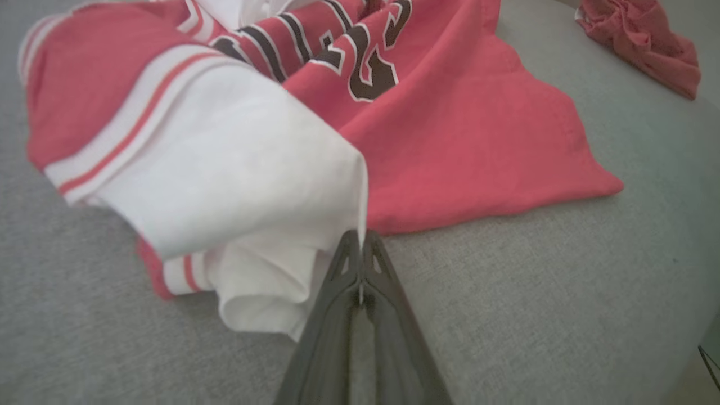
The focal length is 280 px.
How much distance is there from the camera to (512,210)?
0.483ft

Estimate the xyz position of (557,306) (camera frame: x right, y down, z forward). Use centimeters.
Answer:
(9.7, 4.5, 13.3)

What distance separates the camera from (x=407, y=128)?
149 mm

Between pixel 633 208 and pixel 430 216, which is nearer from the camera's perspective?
pixel 430 216

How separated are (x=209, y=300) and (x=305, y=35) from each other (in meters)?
0.130

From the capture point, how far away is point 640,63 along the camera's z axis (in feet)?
0.996

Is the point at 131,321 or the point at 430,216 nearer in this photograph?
the point at 131,321

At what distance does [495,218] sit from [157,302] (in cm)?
15.6

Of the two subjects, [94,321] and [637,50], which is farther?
[637,50]

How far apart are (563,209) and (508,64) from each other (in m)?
0.133

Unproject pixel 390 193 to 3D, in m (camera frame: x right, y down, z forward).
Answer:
(0.014, -0.010, 0.129)

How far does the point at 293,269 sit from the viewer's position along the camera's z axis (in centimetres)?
9.0

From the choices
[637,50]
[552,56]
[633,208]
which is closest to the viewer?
[633,208]

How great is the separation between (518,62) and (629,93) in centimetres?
14.5

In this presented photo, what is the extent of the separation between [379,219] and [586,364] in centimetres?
12.0

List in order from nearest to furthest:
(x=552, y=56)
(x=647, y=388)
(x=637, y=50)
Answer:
(x=647, y=388) → (x=552, y=56) → (x=637, y=50)

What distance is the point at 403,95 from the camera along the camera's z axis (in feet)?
0.482

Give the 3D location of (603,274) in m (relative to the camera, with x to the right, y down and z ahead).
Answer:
(0.136, 0.034, 0.149)

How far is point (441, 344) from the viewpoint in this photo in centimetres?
11.2

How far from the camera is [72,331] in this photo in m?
0.087

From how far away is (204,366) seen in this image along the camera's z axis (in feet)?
0.300

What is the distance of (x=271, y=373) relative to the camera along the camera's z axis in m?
0.095

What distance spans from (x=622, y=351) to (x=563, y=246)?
59 mm
